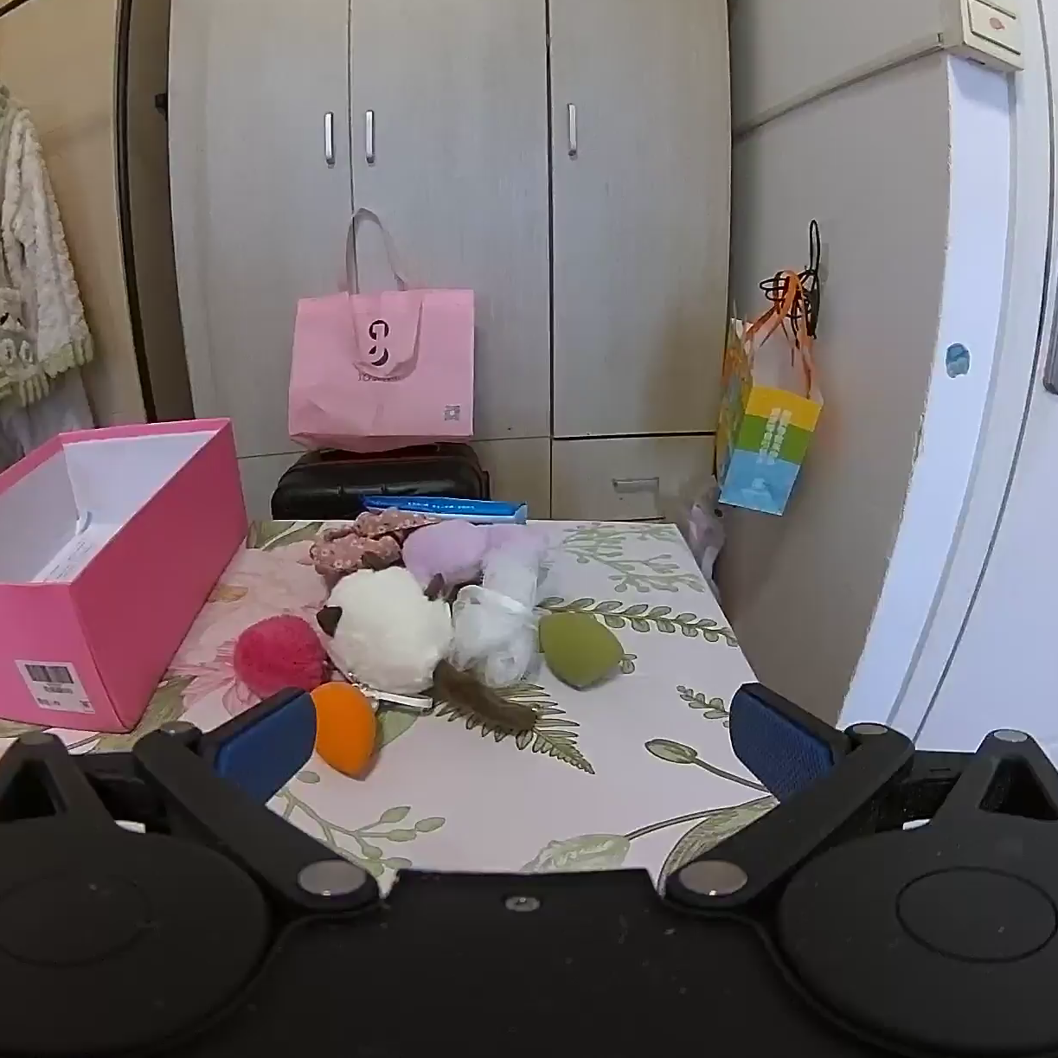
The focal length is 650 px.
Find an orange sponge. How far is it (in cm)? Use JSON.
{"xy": [344, 712], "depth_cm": 32.2}
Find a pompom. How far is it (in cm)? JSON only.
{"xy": [277, 653], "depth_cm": 35.7}
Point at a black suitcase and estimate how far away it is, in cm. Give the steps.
Pixel: (325, 485)
Edges: (277, 487), (488, 476)
Span in the image = √((488 − 277)² + (487 − 476)²) = 211 px
Real span ≈ 35.8 cm
Depth = focal length × real span / span in the image = 650 × 35.8 / 211 = 110.3 cm
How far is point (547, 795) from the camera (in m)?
0.31
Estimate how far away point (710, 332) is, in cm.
116.3
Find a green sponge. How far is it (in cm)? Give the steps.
Pixel: (580, 650)
Edges: (545, 616), (606, 676)
Span in the image = √((606 − 545)² + (676 − 616)²) = 86 px
Real span ≈ 5.2 cm
Depth = focal length × real span / span in the image = 650 × 5.2 / 86 = 39.3 cm
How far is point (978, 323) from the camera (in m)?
0.53
